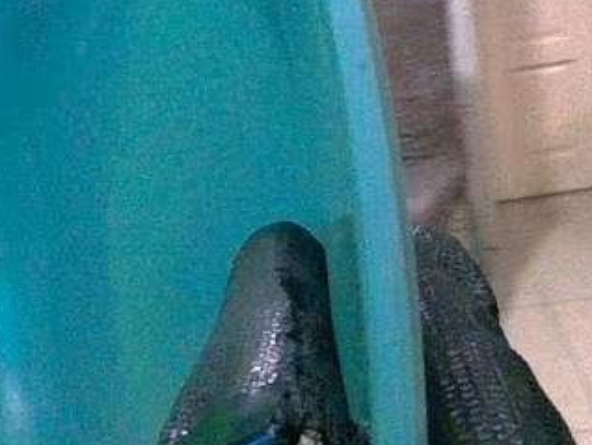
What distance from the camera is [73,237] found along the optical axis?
0.183 metres

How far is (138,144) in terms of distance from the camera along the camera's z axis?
0.145m

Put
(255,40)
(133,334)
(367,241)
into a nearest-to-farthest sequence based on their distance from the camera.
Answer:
(367,241) → (255,40) → (133,334)

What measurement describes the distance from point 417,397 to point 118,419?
13.0 centimetres

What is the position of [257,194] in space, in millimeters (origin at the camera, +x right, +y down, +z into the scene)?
(-6, -4, 114)

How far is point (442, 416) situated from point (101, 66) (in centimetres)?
11.4

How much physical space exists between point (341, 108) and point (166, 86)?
79 millimetres

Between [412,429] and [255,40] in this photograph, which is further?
[255,40]

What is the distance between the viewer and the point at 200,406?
0.217 feet

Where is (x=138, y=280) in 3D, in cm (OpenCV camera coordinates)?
(-3.2, 1.2, 15.6)

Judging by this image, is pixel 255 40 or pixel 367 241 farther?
pixel 255 40

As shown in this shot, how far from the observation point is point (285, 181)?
10.7 cm

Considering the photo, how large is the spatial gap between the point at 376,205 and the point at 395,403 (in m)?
0.016

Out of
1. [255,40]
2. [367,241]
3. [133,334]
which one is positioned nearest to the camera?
[367,241]

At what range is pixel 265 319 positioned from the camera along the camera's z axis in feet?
0.235

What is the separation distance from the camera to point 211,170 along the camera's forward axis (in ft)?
0.406

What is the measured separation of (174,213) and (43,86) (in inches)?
2.53

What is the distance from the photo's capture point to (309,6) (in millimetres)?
62

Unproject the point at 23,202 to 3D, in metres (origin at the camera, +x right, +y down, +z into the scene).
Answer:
(-0.071, -0.005, 0.198)

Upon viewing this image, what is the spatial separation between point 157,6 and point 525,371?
91mm

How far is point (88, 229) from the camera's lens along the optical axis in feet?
0.574

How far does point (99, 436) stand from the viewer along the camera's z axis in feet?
0.603

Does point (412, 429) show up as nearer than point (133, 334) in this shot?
Yes
